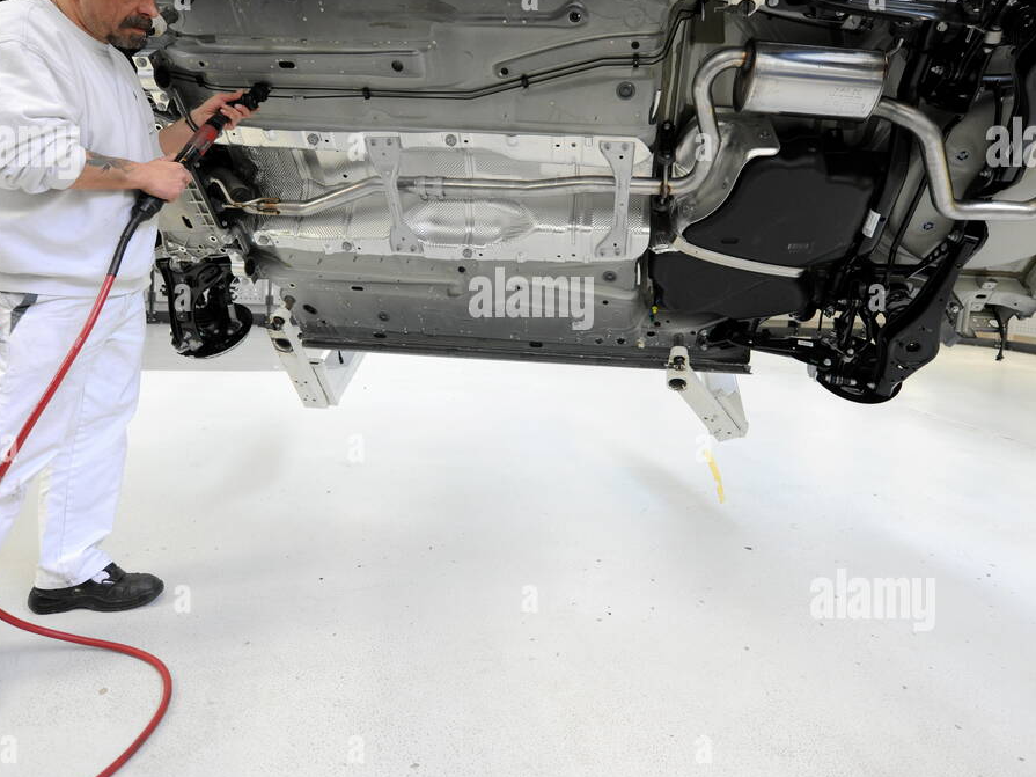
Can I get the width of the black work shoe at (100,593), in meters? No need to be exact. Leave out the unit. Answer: 0.1
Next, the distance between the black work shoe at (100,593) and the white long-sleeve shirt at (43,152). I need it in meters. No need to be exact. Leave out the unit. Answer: 1.1
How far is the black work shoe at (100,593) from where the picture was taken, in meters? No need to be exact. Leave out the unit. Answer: 2.2
